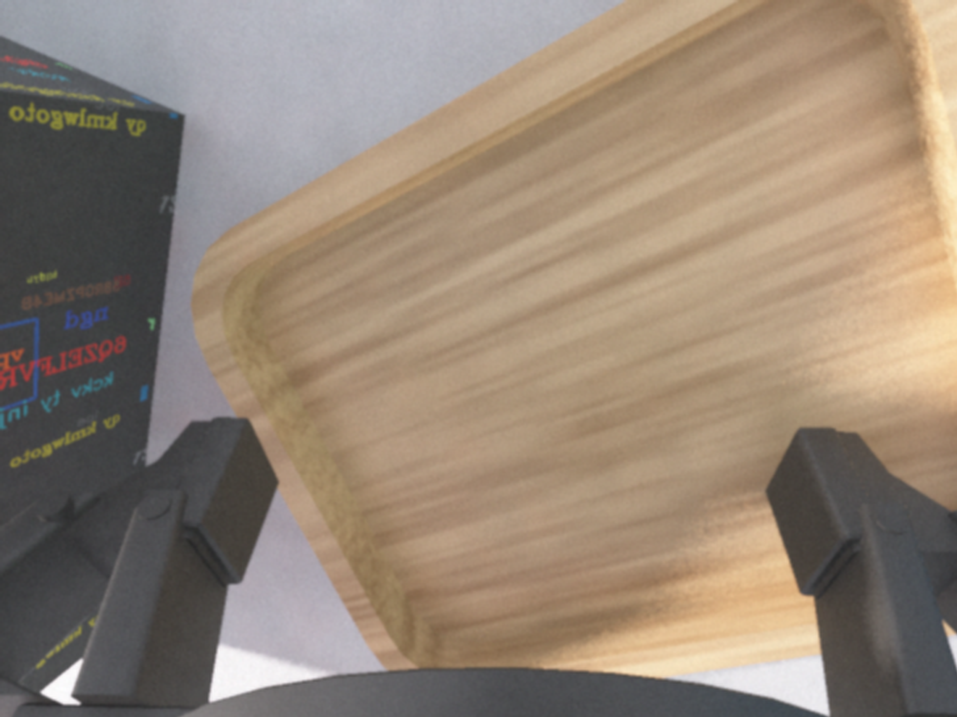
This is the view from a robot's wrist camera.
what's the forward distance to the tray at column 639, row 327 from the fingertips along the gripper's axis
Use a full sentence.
In the pointing direction, the distance still to close between the jaws and the tray at column 639, row 327 is 2.3 cm.
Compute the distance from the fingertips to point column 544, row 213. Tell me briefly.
Distance from the fingertips to point column 544, row 213: 4.6 cm.
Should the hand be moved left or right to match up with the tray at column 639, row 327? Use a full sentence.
To bring the tool in line with the tray at column 639, row 327, nudge it right.
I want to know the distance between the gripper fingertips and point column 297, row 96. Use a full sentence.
Measured at the fingertips, my distance to point column 297, row 96 is 8.5 cm.
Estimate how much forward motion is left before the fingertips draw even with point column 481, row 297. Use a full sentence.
The gripper's remaining advance to be level with point column 481, row 297 is 3.1 cm.
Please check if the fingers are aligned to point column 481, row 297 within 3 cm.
Yes
